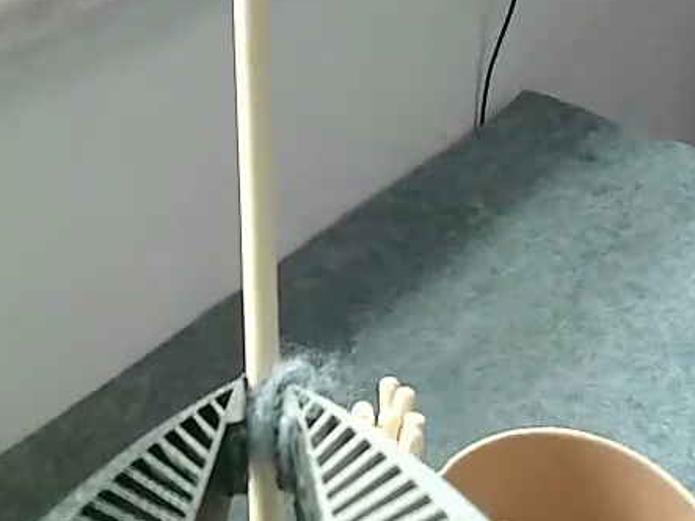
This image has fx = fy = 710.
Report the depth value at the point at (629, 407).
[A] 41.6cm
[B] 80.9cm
A

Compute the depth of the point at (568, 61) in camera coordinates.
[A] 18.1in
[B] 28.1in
B

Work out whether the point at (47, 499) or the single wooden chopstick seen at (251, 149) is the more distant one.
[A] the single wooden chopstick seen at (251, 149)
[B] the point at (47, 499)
B

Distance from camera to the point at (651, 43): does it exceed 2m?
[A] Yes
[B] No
B

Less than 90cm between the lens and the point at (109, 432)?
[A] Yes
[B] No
A

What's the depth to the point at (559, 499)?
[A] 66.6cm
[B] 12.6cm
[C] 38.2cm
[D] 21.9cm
D

